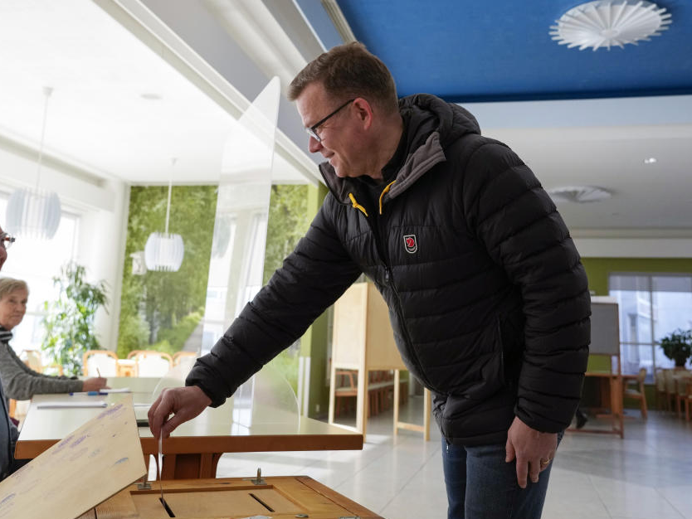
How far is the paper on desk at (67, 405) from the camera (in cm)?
222.1
